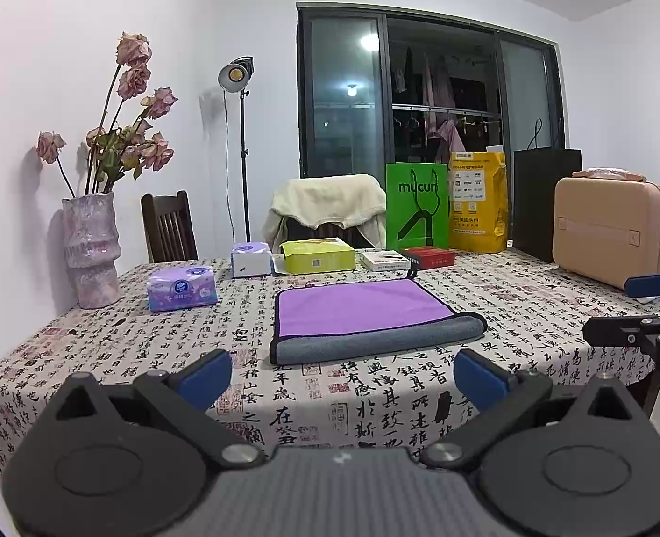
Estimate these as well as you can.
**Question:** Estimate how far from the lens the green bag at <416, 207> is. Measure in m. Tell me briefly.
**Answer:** About 0.975 m.

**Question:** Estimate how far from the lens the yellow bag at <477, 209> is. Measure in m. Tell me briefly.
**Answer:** About 0.975 m.

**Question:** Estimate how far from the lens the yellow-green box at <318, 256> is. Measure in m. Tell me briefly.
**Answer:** About 0.842 m.

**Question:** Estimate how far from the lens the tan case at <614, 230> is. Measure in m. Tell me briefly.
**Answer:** About 0.547 m.

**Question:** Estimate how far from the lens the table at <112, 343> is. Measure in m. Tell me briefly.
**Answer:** About 0.474 m.

